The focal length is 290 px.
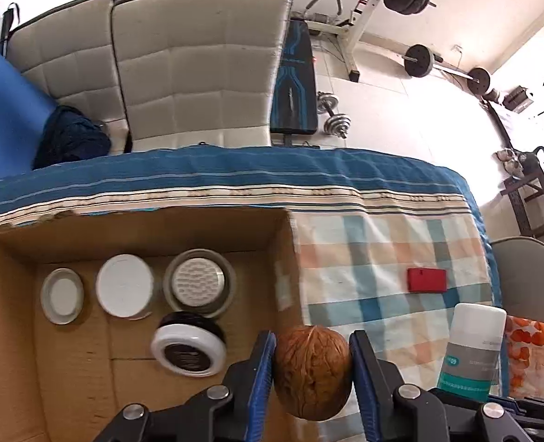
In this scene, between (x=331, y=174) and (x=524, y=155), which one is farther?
(x=524, y=155)

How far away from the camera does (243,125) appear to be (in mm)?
718

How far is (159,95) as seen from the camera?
579mm

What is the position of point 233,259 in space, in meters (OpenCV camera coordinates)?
(-0.041, 0.039, 0.298)

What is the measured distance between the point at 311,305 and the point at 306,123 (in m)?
1.005

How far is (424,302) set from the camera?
1.033 feet

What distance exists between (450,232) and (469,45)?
223.6 centimetres

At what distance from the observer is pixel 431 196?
367 mm

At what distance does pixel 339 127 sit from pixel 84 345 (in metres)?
1.216

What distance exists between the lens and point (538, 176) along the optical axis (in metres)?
1.111

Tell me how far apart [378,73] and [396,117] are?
391mm

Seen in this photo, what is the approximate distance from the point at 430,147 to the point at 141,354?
5.415 ft

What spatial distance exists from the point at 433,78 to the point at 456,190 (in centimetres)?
197.3

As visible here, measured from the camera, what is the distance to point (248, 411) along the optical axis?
6.8cm

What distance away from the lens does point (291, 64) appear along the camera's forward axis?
124.5 cm

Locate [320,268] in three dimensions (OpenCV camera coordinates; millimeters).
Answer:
(54, 52, 311)

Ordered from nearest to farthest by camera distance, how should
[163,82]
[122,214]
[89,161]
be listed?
[122,214]
[89,161]
[163,82]

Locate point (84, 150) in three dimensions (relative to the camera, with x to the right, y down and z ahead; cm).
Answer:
(-47.1, -19.0, 58.7)

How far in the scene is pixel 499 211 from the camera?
4.498ft

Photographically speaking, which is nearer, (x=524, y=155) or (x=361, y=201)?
(x=361, y=201)

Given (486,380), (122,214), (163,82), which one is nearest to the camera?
(486,380)

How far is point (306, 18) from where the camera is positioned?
4.754 feet

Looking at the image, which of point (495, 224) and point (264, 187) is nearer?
point (264, 187)
